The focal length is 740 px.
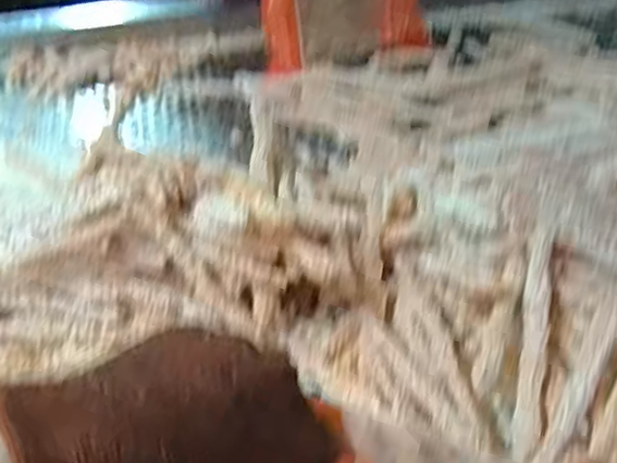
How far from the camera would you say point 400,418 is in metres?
0.593

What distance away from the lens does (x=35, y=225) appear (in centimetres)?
62.8

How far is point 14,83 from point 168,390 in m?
0.871

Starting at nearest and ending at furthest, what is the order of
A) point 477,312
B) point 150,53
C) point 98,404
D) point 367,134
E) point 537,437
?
point 98,404 → point 537,437 → point 477,312 → point 367,134 → point 150,53

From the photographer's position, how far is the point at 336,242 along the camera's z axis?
641mm

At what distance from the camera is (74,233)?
61.8cm

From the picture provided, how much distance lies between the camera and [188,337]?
26.2 centimetres

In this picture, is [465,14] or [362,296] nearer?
[362,296]

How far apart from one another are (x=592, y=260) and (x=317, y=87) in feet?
1.416

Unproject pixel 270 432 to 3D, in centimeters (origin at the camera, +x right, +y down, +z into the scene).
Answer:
(-1.3, 6.8, 24.8)

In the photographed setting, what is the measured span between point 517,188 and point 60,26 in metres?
0.695

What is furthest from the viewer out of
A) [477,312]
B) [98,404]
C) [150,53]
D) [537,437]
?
[150,53]

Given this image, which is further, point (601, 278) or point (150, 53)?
point (150, 53)

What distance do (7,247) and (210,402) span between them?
0.447 meters

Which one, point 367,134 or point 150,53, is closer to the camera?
point 367,134

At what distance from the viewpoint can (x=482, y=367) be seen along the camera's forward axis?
0.608 m

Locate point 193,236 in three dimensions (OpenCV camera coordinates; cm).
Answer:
(-10.1, 0.5, 65.4)

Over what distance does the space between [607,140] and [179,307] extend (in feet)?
1.454

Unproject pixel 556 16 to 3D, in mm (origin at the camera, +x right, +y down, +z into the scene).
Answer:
(371, -320, 1098)

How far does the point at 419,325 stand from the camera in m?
0.631

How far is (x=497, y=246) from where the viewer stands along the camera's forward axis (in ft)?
2.257

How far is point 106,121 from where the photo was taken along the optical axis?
0.950 m

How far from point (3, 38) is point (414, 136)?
0.582 meters
